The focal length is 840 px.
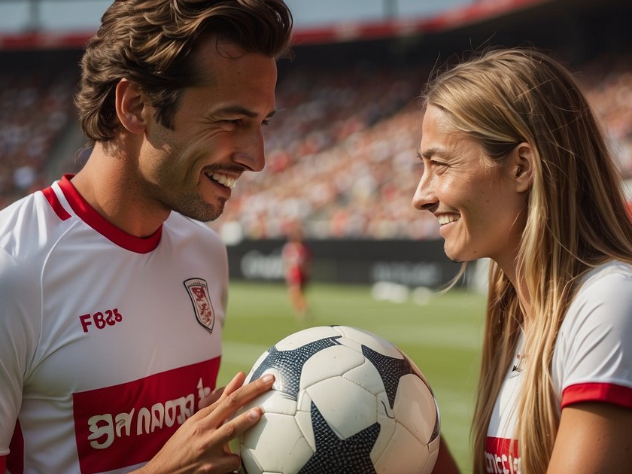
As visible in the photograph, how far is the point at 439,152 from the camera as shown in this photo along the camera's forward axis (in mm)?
2297

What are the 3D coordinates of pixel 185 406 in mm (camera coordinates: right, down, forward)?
(-411, 534, 2621)

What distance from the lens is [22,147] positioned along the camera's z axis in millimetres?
40473

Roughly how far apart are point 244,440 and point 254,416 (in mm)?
108

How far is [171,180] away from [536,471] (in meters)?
1.32

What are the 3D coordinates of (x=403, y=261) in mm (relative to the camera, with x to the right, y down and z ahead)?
(2384, 670, 23125)

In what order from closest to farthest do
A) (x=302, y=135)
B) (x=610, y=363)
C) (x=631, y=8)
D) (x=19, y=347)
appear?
(x=610, y=363) < (x=19, y=347) < (x=631, y=8) < (x=302, y=135)

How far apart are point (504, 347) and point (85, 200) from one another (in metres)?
1.33

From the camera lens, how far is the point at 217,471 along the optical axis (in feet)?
6.79

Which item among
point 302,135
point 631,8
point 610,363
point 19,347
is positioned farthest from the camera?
point 302,135

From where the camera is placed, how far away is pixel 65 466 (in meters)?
2.36

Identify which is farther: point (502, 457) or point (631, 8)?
point (631, 8)

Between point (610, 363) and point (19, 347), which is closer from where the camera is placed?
point (610, 363)

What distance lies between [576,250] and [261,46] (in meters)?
1.10

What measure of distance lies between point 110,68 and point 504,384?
147 centimetres

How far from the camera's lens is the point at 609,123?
2518 cm

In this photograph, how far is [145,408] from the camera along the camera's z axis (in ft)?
8.13

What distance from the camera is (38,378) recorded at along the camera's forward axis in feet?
7.49

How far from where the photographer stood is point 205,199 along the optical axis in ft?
8.57

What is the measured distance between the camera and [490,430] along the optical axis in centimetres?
229

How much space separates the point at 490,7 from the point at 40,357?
3266cm

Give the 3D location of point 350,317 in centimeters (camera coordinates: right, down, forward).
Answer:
(69, 165, 1716)

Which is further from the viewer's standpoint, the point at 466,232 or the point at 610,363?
the point at 466,232
